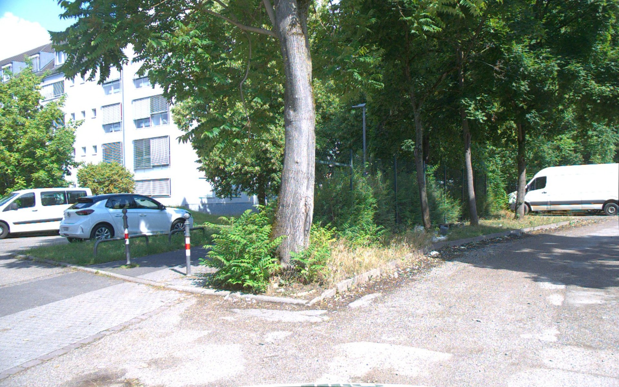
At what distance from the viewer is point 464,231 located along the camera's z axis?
1545cm

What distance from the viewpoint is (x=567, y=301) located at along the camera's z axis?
6.86 meters

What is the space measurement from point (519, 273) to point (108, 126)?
4239 cm

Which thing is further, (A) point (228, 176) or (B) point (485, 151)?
(B) point (485, 151)

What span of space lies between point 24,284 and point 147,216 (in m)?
7.35

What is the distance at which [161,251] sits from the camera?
513 inches

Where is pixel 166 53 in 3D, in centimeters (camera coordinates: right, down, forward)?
(-217, -192, 765)

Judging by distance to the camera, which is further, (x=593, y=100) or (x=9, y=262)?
(x=593, y=100)

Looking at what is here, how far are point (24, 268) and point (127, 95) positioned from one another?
34.7 metres

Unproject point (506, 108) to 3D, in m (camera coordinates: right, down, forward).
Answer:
(7.26, -2.94, 19.68)

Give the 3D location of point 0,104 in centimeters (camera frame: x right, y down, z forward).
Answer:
(-1741, -452, 2882)

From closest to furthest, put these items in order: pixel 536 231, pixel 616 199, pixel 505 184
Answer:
pixel 536 231
pixel 616 199
pixel 505 184

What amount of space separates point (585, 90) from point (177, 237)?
48.5 feet

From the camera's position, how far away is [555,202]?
93.8 ft

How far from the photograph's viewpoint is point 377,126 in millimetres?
17499

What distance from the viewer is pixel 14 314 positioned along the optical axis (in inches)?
264

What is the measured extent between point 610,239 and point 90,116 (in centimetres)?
4490

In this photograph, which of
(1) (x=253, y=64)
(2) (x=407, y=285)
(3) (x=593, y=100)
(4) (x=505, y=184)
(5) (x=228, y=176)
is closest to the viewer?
(2) (x=407, y=285)

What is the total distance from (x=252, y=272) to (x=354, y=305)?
1699 millimetres

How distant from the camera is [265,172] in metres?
22.9

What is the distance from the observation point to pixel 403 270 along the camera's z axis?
9.61m

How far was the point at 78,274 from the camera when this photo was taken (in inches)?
385

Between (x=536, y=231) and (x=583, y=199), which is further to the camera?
(x=583, y=199)
